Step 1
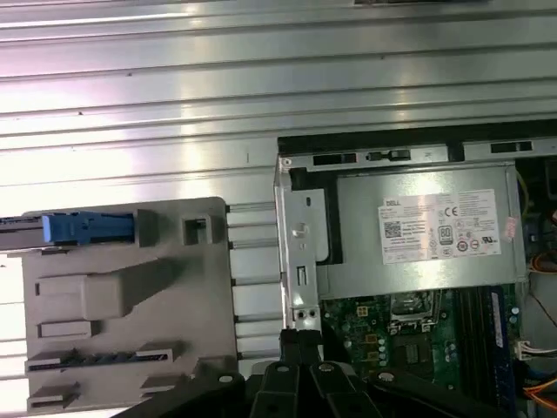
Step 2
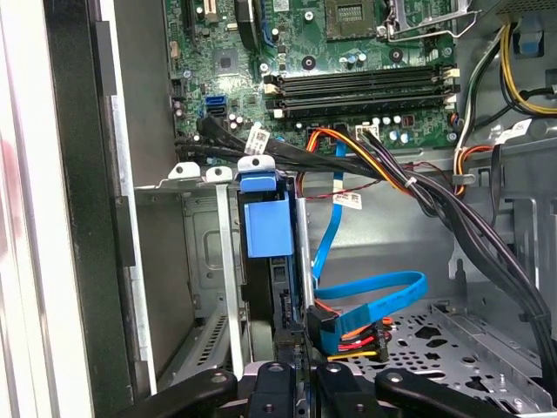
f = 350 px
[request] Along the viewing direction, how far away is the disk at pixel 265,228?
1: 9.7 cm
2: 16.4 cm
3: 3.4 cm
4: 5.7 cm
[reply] 2
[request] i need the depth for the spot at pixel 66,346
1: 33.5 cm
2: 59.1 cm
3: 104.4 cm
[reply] 1
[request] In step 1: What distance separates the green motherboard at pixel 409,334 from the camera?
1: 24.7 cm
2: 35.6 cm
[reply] 2
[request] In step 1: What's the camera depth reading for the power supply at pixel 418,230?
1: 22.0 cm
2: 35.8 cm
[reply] 1
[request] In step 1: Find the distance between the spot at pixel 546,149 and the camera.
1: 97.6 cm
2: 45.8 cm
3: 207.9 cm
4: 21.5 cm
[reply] 4
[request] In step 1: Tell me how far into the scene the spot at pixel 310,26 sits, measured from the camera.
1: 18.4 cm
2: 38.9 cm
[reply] 2
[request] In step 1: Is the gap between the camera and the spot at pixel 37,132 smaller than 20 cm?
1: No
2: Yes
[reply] 1
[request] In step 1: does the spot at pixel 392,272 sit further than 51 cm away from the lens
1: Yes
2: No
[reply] 2
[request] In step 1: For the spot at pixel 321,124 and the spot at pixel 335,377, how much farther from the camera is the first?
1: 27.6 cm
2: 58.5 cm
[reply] 1
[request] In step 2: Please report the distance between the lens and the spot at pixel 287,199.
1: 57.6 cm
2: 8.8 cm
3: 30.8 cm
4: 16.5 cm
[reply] 4
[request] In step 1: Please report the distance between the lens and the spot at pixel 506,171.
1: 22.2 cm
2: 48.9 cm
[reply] 1
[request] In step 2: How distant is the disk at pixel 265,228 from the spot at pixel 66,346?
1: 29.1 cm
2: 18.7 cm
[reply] 1
